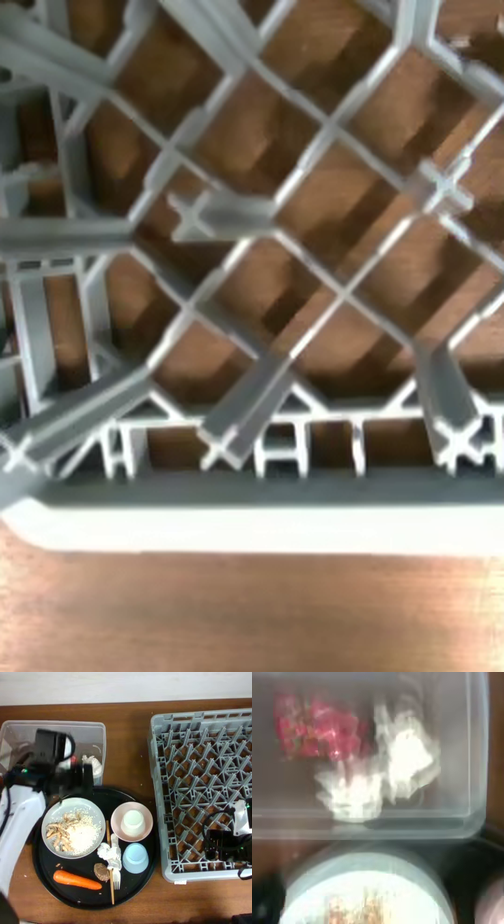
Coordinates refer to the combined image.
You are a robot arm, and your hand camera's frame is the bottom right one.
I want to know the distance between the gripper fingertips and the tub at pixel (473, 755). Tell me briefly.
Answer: Measured from the fingertips, the tub at pixel (473, 755) is 21.8 cm away.
